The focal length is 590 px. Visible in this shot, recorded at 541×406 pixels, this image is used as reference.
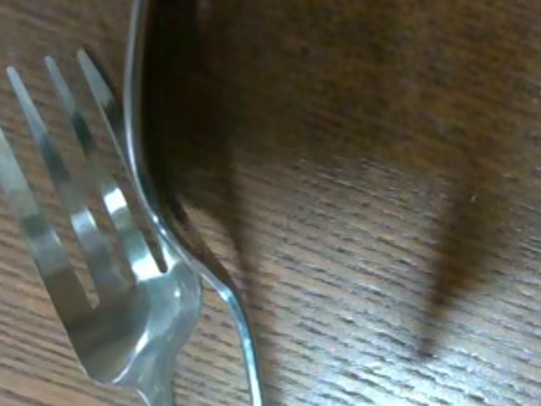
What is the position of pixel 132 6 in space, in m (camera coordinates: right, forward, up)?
(-0.022, 0.095, 0.031)

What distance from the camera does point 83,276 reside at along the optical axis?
0.348ft

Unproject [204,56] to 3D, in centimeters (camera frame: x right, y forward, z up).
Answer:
(-1.1, 9.6, 2.3)

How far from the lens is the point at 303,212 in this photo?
10.1 cm

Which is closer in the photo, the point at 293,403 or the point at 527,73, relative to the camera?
the point at 527,73

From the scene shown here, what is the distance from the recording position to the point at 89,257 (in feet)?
0.338

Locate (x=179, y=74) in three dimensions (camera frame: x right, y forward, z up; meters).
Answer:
(-0.015, 0.097, 0.021)

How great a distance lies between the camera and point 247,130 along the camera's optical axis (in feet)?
0.323

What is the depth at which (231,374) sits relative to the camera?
0.368ft

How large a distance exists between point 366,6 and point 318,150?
0.024 metres

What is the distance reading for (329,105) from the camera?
0.096 m

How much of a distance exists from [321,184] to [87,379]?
62 millimetres

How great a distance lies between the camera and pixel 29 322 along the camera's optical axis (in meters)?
0.115

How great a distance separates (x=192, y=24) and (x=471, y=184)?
5.2 cm

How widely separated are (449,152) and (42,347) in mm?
86

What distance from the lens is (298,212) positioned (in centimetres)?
10.2

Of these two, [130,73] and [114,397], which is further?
[114,397]

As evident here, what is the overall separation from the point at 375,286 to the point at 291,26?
0.152ft

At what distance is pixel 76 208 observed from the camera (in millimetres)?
104
